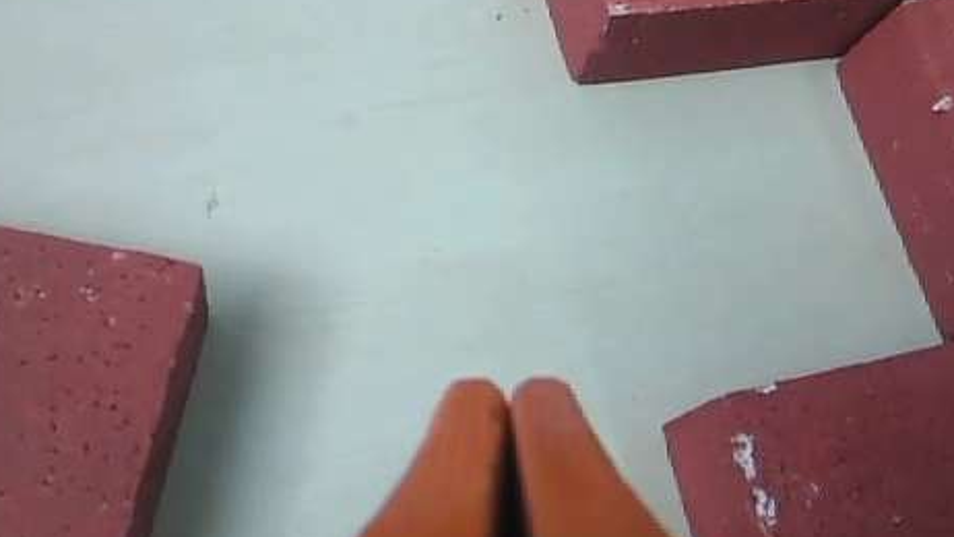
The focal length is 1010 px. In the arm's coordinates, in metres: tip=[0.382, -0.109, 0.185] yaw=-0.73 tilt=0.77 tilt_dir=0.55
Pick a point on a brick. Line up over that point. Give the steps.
Brick: pixel (15, 364)
Going straight down, the gripper lands at: (322, 533)
Offset right in the image ≈ -0.082 m
Offset up in the image ≈ 0.037 m
Image right, in the arm's axes = (cos(yaw), sin(yaw)) = (cos(-0.73), sin(-0.73)) = (0.745, -0.667)
Image up, in the arm's axes = (-sin(yaw), cos(yaw)) = (0.667, 0.745)
Move = offset right × image right + offset up × image up = -0.082 × (0.745, -0.667) + 0.037 × (0.667, 0.745) = (-0.036, 0.082) m
Goal = tip + move = (0.382, -0.109) + (-0.036, 0.082) = (0.346, -0.027) m
Length of the move = √((-0.036)² + 0.082²) = 0.090 m
Lined up to begin with (within 0.02 m)? 0.090 ≥ 0.02, so no
